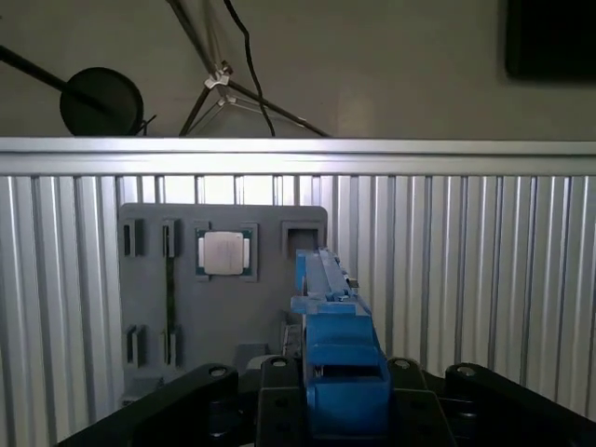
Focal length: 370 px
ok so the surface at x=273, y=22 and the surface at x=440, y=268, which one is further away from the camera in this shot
It's the surface at x=273, y=22.

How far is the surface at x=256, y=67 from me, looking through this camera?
That's 1190 mm.

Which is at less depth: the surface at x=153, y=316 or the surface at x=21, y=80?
Pretty sure it's the surface at x=153, y=316.

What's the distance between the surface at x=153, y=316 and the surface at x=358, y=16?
They're about 1207 mm apart.

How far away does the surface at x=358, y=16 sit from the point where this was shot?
I'd estimate 1212 mm.

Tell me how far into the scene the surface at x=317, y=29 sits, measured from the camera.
Around 1202 mm.

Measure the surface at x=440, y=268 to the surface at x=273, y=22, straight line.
Estimated: 1087 mm.

